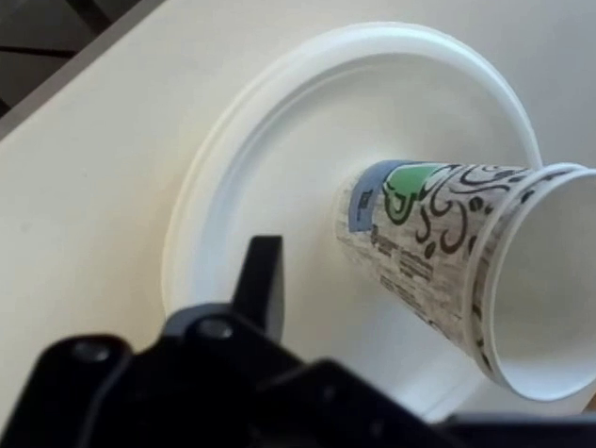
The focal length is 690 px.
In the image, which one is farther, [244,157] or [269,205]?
[269,205]

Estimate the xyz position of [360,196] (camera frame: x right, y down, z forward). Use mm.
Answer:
(29, -13, 323)

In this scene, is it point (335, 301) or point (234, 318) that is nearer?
point (234, 318)

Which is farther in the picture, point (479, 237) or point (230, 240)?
point (230, 240)

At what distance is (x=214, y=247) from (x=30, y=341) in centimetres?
8.1

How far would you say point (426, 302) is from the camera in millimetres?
271

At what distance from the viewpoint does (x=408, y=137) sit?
1.148 feet

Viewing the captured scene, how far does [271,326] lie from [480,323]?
124 millimetres

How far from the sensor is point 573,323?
0.871ft

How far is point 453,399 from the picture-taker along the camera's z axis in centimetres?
40.7

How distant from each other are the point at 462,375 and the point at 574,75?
19.2 centimetres

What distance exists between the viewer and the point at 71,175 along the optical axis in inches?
10.98

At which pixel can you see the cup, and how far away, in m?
[426, 239], 0.268 m

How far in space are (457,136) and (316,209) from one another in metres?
0.089

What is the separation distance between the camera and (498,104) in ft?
1.168

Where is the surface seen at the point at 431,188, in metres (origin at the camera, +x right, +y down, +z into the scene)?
(0.055, -0.015, 0.283)

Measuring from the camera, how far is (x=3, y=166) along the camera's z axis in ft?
0.874

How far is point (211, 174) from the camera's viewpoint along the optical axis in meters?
0.287
